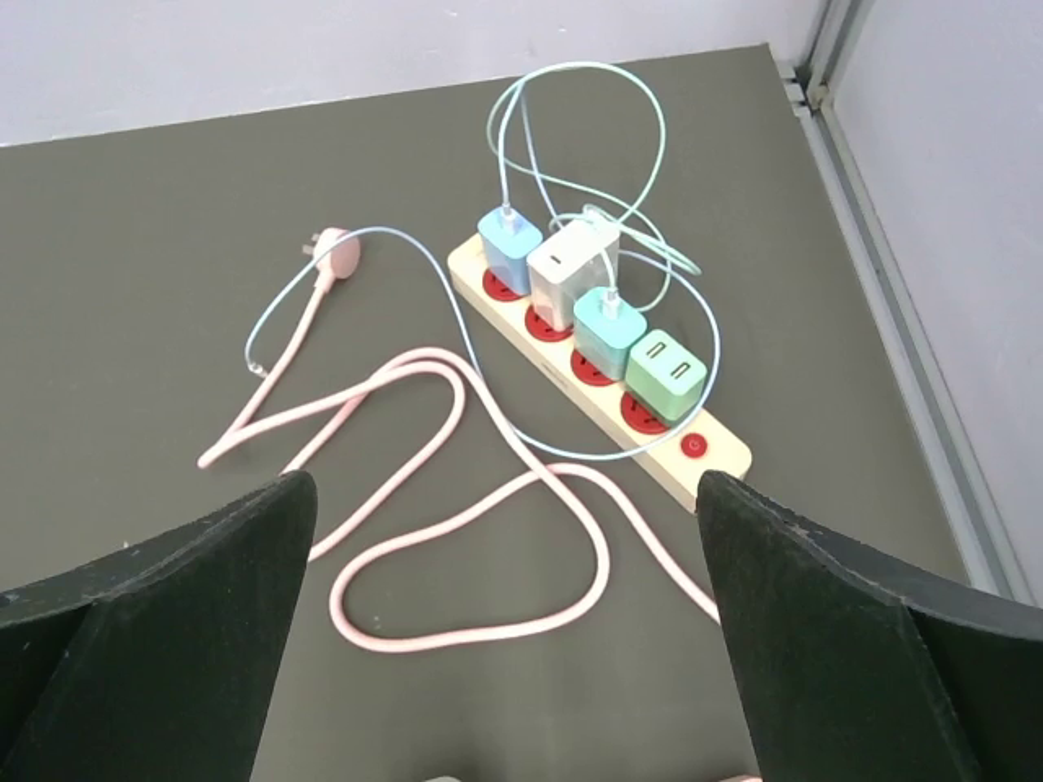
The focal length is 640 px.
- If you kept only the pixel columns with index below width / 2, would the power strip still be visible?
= no
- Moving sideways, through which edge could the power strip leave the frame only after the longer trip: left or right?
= left
